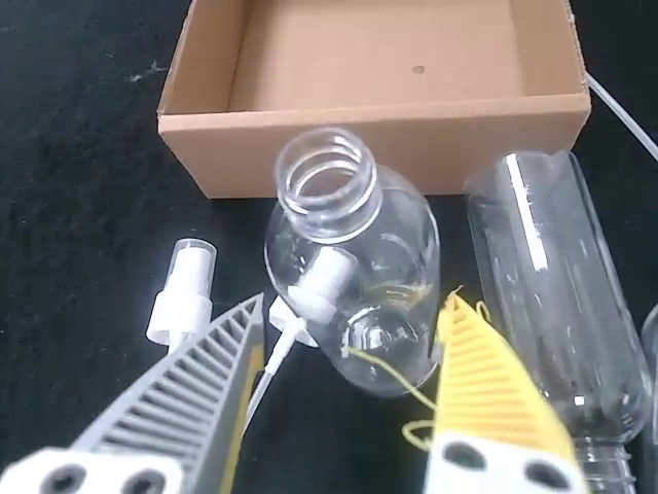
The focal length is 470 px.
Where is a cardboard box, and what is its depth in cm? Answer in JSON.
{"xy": [446, 84], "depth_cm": 24.2}
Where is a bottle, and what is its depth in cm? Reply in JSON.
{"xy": [553, 297], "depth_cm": 14.5}
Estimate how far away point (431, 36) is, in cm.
26.3
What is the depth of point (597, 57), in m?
0.245
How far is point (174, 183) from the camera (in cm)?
25.2
